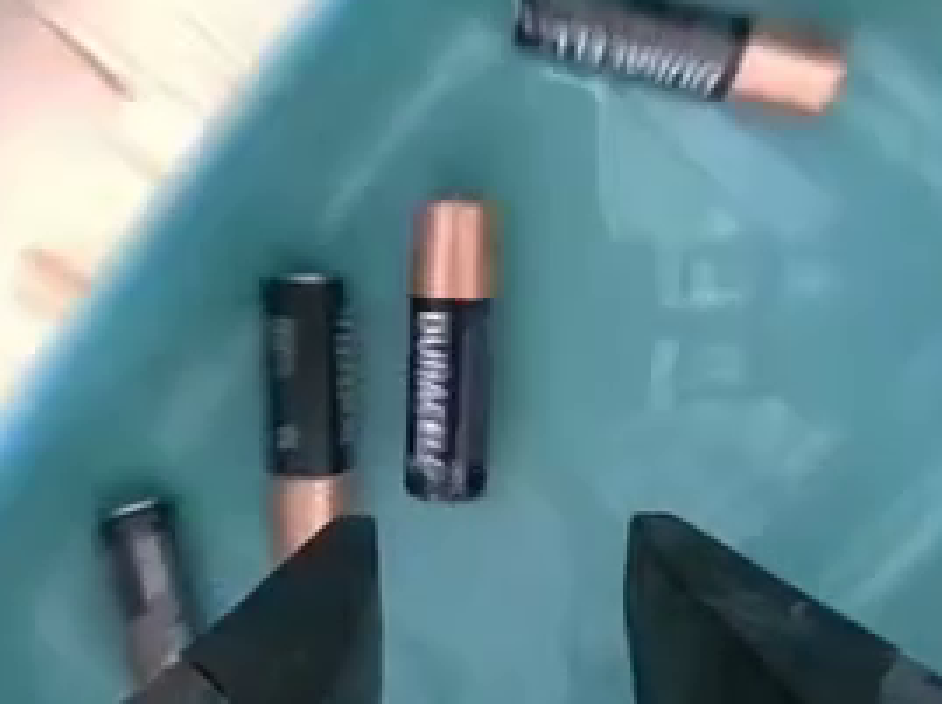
[request] If the image were flipped horizontally, which would be further left, the small battery seen at 141,523 or the black-and-copper battery seen at 625,33?
[reply] the black-and-copper battery
[request] If I nudge the black-and-copper battery seen at 625,33 closer to the small battery seen at 141,523, which way does it travel in the photo, right or left?
[reply] left
